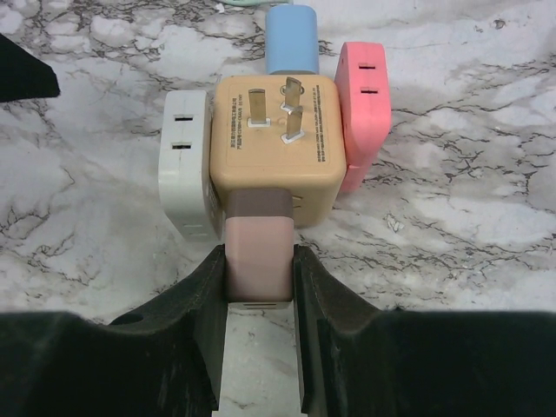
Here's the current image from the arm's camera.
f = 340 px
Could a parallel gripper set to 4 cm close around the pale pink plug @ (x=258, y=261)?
Yep.
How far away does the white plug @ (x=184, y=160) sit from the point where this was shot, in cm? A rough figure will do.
About 13 cm.
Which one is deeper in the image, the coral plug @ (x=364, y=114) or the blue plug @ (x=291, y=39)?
The blue plug.
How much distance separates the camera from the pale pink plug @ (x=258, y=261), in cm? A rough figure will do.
About 13 cm.
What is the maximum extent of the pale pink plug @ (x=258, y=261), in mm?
About 44 mm.
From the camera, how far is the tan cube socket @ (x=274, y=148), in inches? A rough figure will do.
About 6 in.
